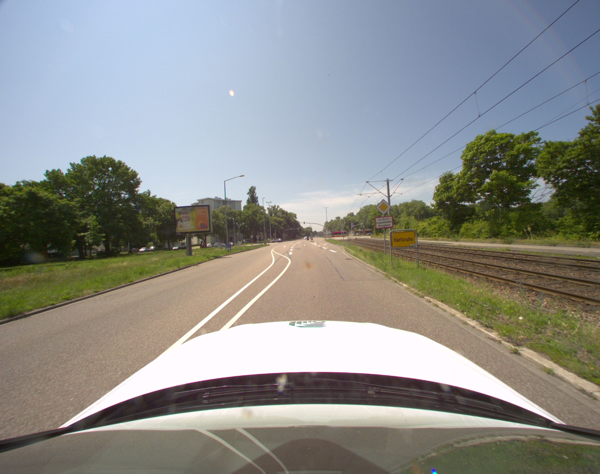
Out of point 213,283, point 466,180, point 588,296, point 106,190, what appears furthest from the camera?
point 106,190

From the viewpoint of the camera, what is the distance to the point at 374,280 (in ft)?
24.5

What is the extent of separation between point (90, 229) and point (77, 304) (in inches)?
1676

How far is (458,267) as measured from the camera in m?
8.55

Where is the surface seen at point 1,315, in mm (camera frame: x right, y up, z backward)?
(-6761, -1747, -5010)

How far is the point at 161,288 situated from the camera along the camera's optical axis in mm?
7613

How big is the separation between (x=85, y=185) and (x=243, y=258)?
46.8 m

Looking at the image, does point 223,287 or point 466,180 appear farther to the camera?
point 466,180

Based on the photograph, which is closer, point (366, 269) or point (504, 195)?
point (366, 269)

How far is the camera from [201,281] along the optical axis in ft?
28.9

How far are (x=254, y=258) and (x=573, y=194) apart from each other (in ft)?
82.7

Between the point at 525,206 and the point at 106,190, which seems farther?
the point at 106,190

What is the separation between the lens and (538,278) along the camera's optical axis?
6737 mm

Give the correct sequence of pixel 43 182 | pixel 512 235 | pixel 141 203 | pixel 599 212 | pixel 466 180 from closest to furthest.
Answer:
pixel 599 212, pixel 512 235, pixel 466 180, pixel 43 182, pixel 141 203

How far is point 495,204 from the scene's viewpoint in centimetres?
2385

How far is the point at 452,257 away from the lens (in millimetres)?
11560

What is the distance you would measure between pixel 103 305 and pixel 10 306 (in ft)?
7.84

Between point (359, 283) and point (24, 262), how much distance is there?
185 feet

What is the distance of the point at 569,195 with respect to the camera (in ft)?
52.2

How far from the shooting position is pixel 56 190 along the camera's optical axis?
4415cm

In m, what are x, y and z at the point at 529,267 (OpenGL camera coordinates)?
(8.46, -1.16, -8.41)

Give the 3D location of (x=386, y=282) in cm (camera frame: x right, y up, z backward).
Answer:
(263, -146, -718)

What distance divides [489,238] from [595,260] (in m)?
18.5
